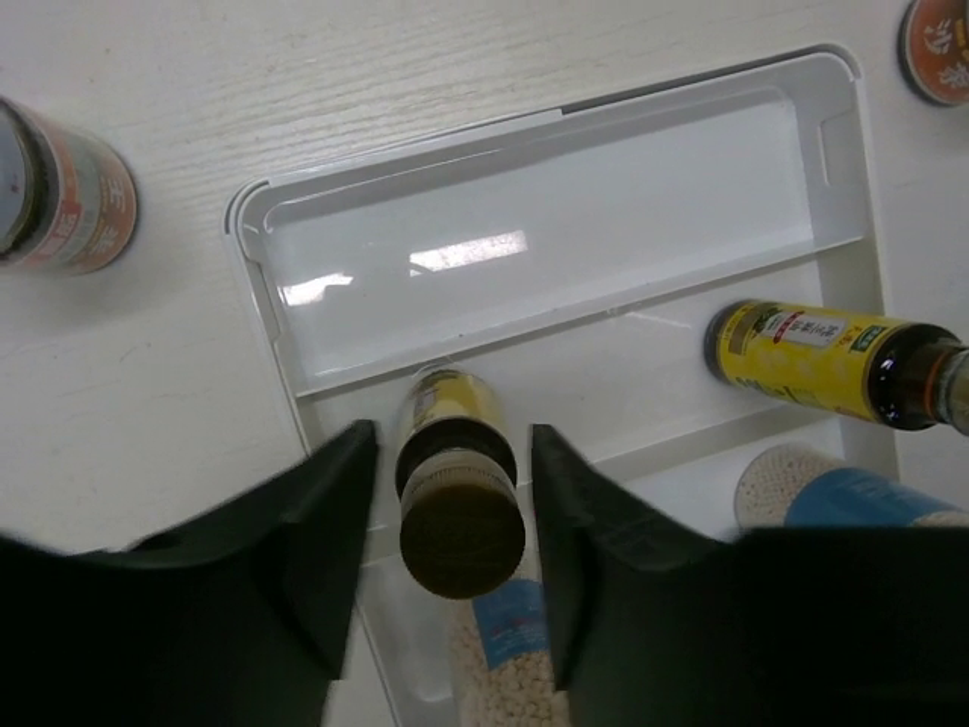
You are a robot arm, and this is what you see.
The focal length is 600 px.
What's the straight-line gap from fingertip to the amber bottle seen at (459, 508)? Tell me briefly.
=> Approximately 25 mm.
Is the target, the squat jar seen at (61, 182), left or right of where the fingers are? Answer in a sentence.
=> I'm going with left.
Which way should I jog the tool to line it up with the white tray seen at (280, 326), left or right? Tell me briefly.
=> My answer: left.
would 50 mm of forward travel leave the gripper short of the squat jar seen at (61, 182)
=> yes
